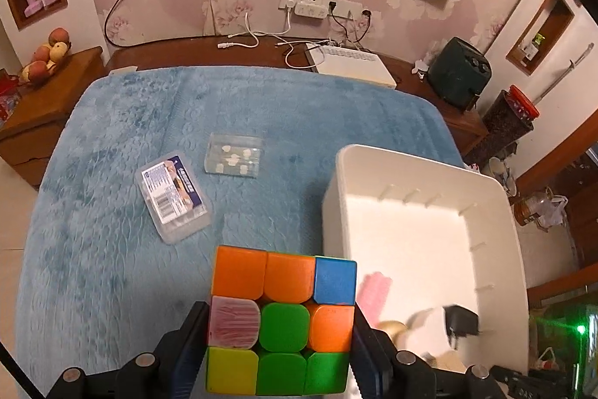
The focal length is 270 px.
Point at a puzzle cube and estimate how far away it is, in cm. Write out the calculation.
Position in the image: (283, 324)
Edges: (260, 326), (308, 330)
Apparent span = √((308 − 260)² + (330 − 326)²) = 48 px
True span ≈ 1.7 cm
Distance from the camera = focal length × true span / apparent span = 270 × 1.7 / 48 = 9.6 cm
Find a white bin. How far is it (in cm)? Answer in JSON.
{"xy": [424, 226], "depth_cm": 30.9}
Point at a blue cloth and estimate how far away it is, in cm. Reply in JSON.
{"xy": [107, 261], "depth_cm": 24.9}
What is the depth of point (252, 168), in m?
0.304
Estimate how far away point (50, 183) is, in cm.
26.8
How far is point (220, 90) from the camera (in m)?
0.346
